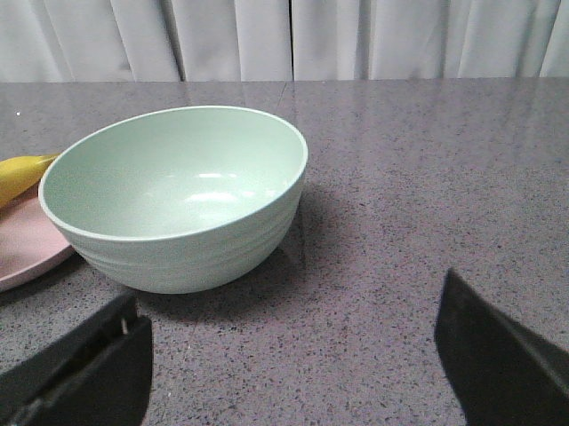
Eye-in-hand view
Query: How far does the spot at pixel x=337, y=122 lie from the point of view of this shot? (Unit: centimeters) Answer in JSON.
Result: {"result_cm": 59.8}
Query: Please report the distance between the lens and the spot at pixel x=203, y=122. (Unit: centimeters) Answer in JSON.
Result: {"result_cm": 41.6}
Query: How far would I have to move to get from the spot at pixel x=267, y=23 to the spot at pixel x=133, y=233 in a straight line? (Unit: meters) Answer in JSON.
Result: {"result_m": 0.454}
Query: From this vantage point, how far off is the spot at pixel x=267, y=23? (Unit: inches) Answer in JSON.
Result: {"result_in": 27.5}
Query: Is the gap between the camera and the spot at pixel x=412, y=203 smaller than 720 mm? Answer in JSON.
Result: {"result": true}
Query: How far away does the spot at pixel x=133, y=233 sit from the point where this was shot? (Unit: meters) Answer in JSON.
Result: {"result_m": 0.387}
